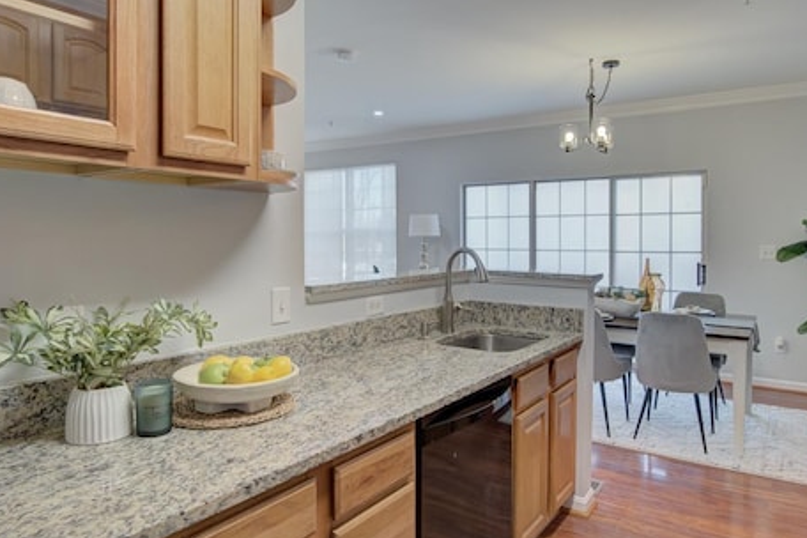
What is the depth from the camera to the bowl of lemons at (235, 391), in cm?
143.1
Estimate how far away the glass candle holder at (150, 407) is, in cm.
130.6
